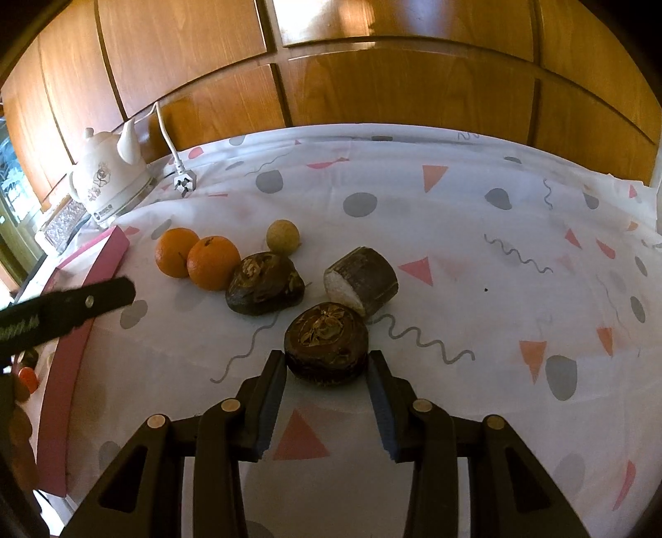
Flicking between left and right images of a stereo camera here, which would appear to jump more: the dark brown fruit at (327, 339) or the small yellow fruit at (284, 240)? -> the dark brown fruit
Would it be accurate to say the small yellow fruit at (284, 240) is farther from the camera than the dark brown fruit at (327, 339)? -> yes
